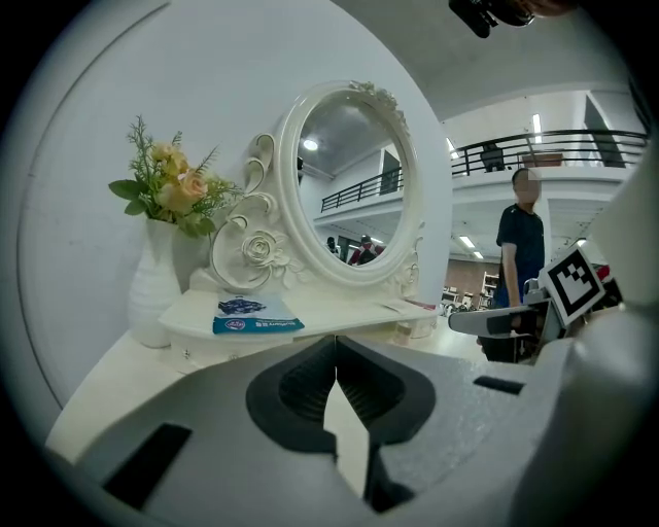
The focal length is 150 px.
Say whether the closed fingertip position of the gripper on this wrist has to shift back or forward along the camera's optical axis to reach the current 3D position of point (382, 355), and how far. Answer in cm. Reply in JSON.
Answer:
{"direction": "back", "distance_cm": 3.5}

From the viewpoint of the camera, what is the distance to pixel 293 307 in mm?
278

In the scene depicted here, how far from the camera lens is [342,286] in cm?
38.8

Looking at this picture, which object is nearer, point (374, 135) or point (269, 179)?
point (269, 179)

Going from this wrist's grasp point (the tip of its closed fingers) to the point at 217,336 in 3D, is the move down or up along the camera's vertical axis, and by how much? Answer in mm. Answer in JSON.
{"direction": "down", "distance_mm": 28}

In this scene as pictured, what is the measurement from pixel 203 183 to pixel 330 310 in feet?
1.018

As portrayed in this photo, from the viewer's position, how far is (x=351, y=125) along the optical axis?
37.8cm

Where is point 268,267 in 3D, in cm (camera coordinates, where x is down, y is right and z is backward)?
(1.0, -12.2, -28.8)

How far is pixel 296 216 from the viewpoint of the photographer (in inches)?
11.70

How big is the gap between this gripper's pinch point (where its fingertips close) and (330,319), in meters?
0.160

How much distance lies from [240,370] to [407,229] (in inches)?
23.37

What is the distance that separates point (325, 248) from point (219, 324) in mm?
248

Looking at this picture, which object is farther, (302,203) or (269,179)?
(302,203)

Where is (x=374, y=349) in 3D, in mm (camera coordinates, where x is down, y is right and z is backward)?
(51, 25, -82)

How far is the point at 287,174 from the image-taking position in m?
0.277

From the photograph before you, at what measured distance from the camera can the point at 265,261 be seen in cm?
27.2

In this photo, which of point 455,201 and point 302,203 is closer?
point 302,203

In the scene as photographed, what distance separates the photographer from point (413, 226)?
0.528 metres

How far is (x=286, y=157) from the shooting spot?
271 millimetres

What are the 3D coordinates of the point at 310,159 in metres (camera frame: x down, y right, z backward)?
(-0.247, -0.050, -0.331)

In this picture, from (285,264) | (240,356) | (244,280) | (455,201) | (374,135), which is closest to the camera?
(240,356)

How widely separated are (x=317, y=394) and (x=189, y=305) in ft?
0.718

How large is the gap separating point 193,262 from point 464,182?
340.7 centimetres

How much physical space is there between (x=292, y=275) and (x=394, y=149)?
0.584 meters

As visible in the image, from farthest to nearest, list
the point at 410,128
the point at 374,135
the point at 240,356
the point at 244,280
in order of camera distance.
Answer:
1. the point at 410,128
2. the point at 374,135
3. the point at 244,280
4. the point at 240,356

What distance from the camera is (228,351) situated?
15.4cm

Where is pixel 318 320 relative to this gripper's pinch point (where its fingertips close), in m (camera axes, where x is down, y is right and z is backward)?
(0.044, -0.029, -0.136)
